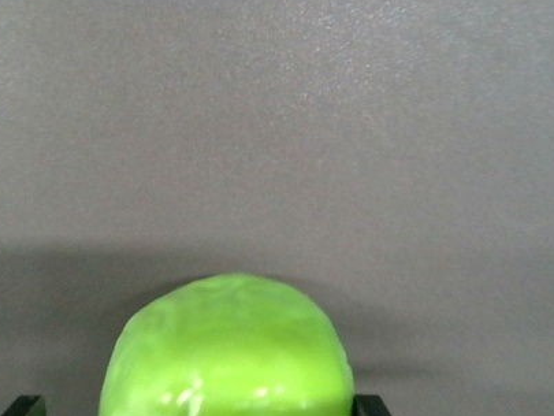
**Question:** Let me know the depth of the apple near (223, 412). Give it in inches. Round it.
**Answer:** 5 inches.

**Question:** Given 2.7 inches, is pixel (77, 233) nearer the camera than that? Yes or no?
**Answer:** No

**Question:** Camera-to-pixel (382, 370) range, in inches? Round it.
**Answer:** Close to 7 inches.

**Question:** Depth of pixel (26, 74) from the viewer, in inches? Round it.
**Answer:** 7 inches or so.

